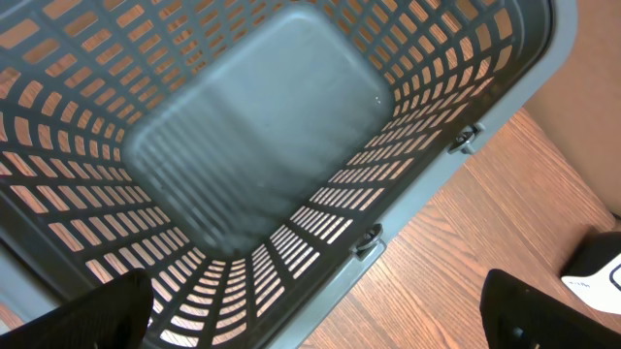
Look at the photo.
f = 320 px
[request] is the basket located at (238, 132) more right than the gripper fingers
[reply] no
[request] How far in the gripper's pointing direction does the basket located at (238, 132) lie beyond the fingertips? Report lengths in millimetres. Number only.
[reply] 359
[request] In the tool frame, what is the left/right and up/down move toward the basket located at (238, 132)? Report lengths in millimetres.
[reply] 104 to the left, 70 down
